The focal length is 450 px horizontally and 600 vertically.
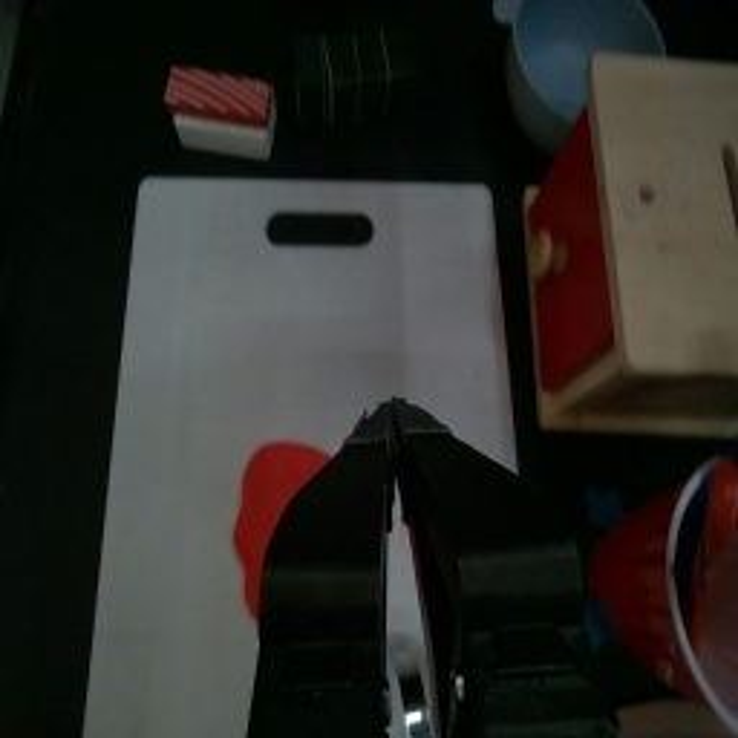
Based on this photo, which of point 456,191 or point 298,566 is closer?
point 298,566

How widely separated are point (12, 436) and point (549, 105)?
40.9cm

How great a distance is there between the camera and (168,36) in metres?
0.377

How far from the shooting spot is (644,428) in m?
0.327

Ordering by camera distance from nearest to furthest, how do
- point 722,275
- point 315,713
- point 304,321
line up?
point 315,713 → point 722,275 → point 304,321

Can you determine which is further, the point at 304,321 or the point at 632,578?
the point at 304,321

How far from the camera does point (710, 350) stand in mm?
228

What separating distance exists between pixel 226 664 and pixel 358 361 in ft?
0.550

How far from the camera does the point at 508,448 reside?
1.044ft

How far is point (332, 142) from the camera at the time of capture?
365 mm

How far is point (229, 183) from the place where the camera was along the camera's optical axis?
0.349m

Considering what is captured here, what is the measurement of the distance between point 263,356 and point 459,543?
263mm

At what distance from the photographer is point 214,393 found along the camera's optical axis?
1.018 feet

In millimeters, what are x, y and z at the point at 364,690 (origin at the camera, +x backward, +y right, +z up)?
(-66, -1, -35)

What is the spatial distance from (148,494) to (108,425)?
4.6 cm

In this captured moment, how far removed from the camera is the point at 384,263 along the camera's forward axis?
0.344 metres

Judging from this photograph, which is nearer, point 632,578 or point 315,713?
point 315,713

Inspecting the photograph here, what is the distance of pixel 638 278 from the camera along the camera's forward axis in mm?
233

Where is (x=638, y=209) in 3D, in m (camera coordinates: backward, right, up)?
(-0.242, 0.146, 0.065)

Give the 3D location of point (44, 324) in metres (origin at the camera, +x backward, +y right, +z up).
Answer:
(-0.313, -0.227, 0.023)

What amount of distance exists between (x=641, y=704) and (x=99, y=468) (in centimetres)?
37.0

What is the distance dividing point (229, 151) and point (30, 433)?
204 millimetres

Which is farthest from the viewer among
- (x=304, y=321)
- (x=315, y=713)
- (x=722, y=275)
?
(x=304, y=321)
